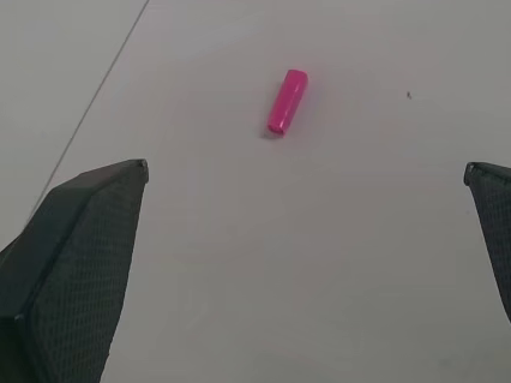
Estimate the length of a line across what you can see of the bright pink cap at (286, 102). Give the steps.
Actual size ≈ 3.2 cm
Edges: (274, 132), (300, 70)
Size in pixels = √((300 − 274)² + (132 − 70)²) = 67 px
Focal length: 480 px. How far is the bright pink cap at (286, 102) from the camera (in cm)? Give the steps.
Distance = focal length × actual size ÷ size in pixels = 480 × 3.2 ÷ 67 = 22.9 cm
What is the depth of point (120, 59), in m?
0.276
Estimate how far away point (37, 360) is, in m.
0.058
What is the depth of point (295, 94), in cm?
21.9
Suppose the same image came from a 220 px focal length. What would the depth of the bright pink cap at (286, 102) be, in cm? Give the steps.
Distance = focal length × actual size ÷ size in pixels = 220 × 3.2 ÷ 67 = 10.5 cm
